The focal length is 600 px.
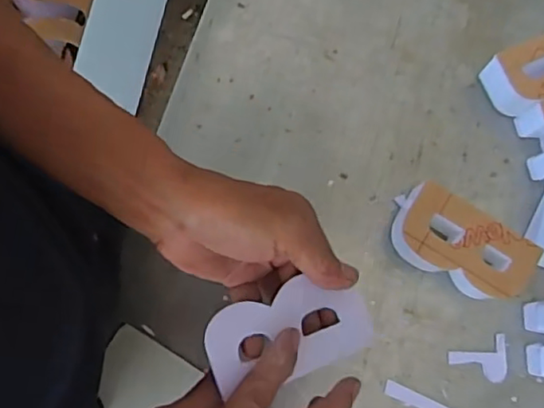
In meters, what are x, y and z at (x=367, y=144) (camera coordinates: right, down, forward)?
(0.086, -0.053, 0.539)

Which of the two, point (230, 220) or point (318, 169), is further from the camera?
point (318, 169)

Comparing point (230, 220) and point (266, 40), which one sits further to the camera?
point (266, 40)

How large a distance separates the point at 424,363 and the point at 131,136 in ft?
1.034

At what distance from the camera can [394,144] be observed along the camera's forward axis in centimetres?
53.9

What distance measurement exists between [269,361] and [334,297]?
0.237ft

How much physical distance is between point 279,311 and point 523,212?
0.905 ft

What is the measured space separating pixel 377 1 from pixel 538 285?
0.971 feet

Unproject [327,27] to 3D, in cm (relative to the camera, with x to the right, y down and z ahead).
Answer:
(5.2, -16.5, 55.9)

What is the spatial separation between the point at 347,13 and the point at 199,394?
37.6 centimetres

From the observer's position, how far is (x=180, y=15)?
1377 millimetres

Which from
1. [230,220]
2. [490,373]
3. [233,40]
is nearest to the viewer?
[230,220]

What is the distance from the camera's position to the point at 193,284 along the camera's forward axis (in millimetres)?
541

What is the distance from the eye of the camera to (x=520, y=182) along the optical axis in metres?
0.537

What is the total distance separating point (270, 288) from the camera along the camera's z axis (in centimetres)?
39.5

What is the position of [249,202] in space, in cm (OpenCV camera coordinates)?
(-1.3, -0.1, 34.2)

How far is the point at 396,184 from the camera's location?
0.530 meters

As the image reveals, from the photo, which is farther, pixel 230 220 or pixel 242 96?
pixel 242 96

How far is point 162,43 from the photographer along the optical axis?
54.13 inches

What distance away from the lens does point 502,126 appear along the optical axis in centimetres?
54.4

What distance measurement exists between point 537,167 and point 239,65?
0.282 meters

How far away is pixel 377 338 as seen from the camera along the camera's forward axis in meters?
0.505

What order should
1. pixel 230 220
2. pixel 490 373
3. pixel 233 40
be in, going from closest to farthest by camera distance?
pixel 230 220, pixel 490 373, pixel 233 40
